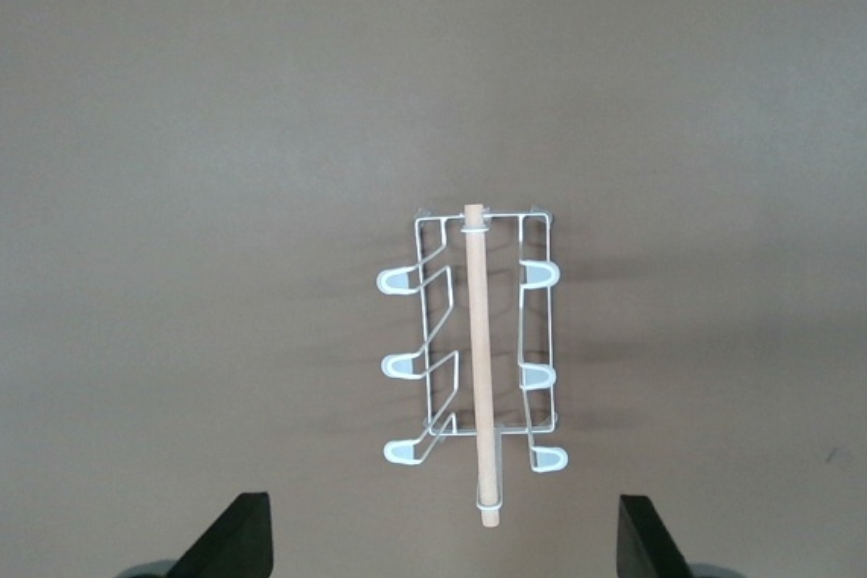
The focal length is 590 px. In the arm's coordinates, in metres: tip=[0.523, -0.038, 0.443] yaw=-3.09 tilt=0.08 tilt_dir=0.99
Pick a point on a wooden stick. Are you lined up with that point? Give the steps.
Wooden stick: at (474, 210)
Where the gripper would land: (483, 339)
Offset right in the picture ≈ -0.004 m
Offset up in the picture ≈ 0.093 m
Picture right, in the arm's axes = (cos(yaw), sin(yaw)) = (cos(-3.09), sin(-3.09)) = (-0.999, -0.052)
Picture up, in the arm's axes = (-sin(yaw), cos(yaw)) = (0.052, -0.999)
Move = offset right * picture right + offset up * picture up = -0.004 * (-0.999, -0.052) + 0.093 * (0.052, -0.999) = (0.009, -0.093) m
Goal = tip + move = (0.523, -0.038) + (0.009, -0.093) = (0.532, -0.131) m
Distance to move = sqrt(0.009^2 + (-0.093)^2) = 0.093 m
Lined up (within 0.02 m)? 0.093 >= 0.02, so no
